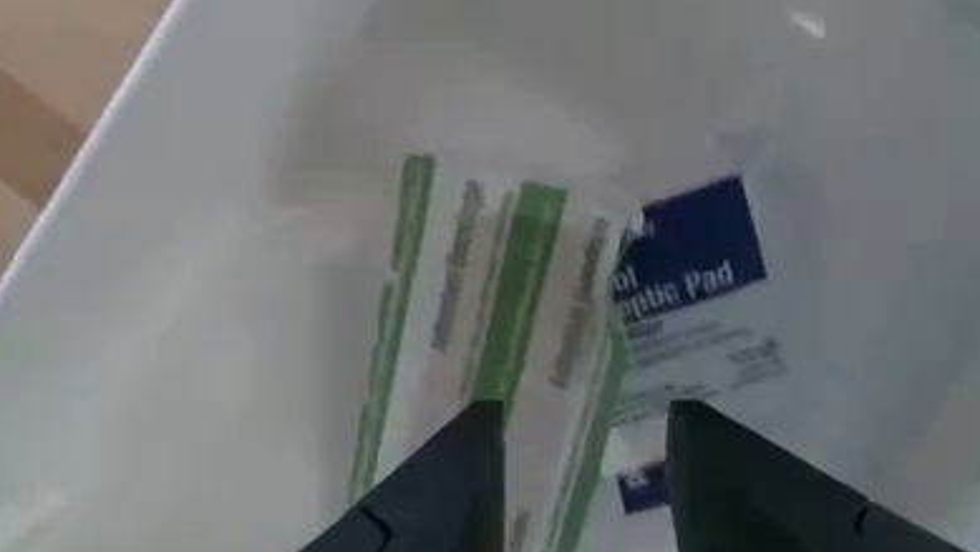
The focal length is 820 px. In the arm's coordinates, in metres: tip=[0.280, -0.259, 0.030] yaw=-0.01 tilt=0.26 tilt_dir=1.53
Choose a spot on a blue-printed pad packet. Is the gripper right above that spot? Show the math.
Blue-printed pad packet: pixel (691, 303)
Going straight down, the gripper lands at: (579, 382)
Error right in the image ≈ 0.019 m
Error up in the image ≈ 0.013 m
Image right, in the arm's axes = (cos(yaw), sin(yaw)) = (cos(-0.01), sin(-0.01)) = (1.000, -0.010)
Image up, in the arm's axes = (-sin(yaw), cos(yaw)) = (0.010, 1.000)
Move = error right * image right + error up * image up = 0.019 * (1.000, -0.010) + 0.013 * (0.010, 1.000) = (0.019, 0.013) m
Target = tip + move = (0.280, -0.259) + (0.019, 0.013) = (0.299, -0.246) m
Length of the move = sqrt(0.019^2 + 0.013^2) = 0.023 m
Lined up (within 0.02 m)? 0.023 >= 0.02, so no
